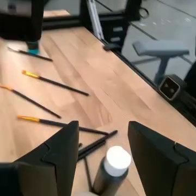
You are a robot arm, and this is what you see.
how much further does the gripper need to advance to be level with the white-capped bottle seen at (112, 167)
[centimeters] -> 5.3
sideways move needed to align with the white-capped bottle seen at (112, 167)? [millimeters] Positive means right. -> +15
